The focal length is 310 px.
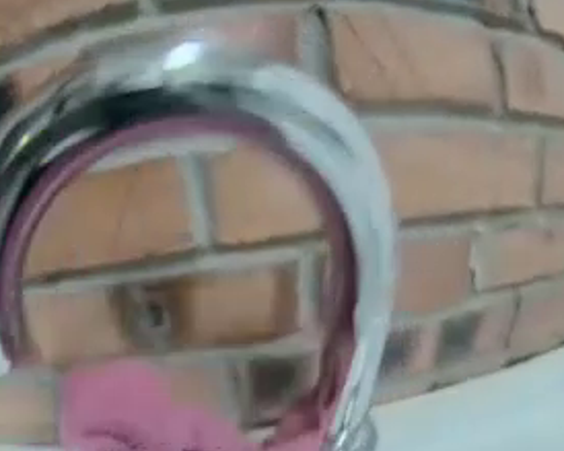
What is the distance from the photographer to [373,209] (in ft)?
0.306

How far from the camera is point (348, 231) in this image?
0.095m

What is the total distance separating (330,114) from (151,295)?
0.130 metres

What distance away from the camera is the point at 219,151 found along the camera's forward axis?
153 millimetres

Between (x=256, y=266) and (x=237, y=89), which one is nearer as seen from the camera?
(x=237, y=89)

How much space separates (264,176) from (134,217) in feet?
0.226

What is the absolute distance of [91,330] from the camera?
150 mm

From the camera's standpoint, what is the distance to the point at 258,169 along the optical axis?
0.161 m

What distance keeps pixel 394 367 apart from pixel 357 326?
0.145 meters

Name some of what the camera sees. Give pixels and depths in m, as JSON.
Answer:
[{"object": "curved chrome faucet", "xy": [182, 83], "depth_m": 0.064}]

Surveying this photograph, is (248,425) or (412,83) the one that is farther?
(248,425)

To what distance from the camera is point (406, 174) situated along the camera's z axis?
0.187m

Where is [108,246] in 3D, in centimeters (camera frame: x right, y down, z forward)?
(-8.9, 0.8, 14.4)

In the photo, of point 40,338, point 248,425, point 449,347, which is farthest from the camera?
point 449,347

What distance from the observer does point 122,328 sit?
0.155 m

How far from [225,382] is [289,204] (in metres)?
0.118

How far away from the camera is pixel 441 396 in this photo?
24.1 centimetres

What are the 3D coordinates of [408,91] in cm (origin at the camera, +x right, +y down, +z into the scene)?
(7.1, -7.3, 17.7)
